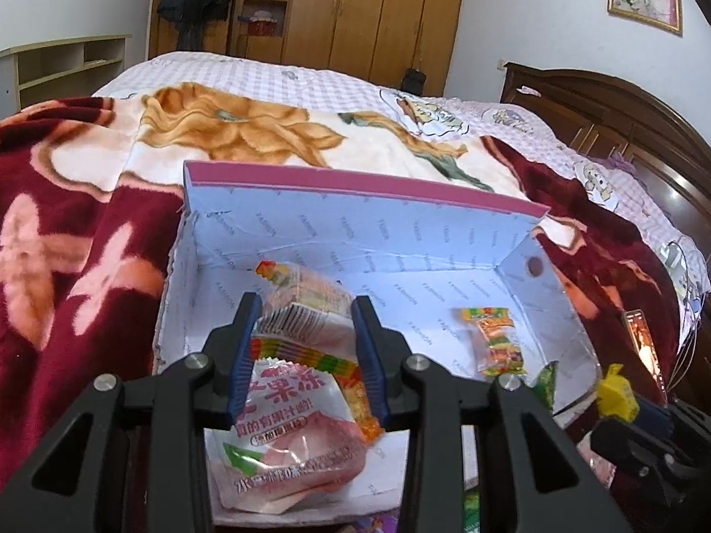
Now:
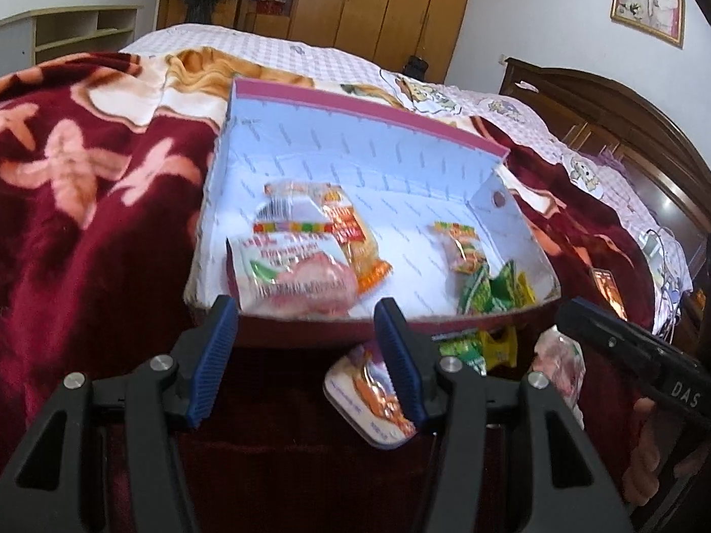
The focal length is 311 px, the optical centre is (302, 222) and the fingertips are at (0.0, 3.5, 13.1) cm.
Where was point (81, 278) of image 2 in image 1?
[39, 429]
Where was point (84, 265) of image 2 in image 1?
[41, 413]
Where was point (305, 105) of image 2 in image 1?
[289, 189]
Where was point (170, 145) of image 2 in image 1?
[128, 237]
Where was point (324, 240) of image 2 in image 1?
[319, 388]
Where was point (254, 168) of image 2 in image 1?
[232, 265]
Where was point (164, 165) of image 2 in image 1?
[118, 272]
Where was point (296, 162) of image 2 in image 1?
[285, 254]
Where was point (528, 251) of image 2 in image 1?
[567, 331]
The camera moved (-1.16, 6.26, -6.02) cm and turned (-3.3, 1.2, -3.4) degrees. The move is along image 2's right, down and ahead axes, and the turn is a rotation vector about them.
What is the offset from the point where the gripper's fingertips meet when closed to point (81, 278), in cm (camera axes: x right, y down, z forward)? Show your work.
In image 1: (39, 429)
Lens distortion: too large to triangulate
Estimated depth ≈ 14.3 cm
Right of the camera ≈ -12.6 cm
Down from the camera ≈ 3.2 cm
From the fingertips = (right, down, depth) - fingertips = (-12.6, 3.2, 14.3) - (0.0, 3.5, 13.1) = (-12.6, -0.3, 1.2) cm
If I closed now, would that point be between the fingertips? no
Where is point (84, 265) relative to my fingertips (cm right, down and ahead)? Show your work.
In image 1: (41, 413)
Lens distortion: too large to triangulate
Estimated depth ≈ 15.1 cm
Right of the camera ≈ -13.0 cm
Down from the camera ≈ 2.6 cm
From the fingertips = (right, down, depth) - fingertips = (-13.0, 2.6, 15.1) - (0.0, 3.5, 13.1) = (-13.0, -0.9, 2.0) cm
If I closed now, would that point be between the fingertips? no
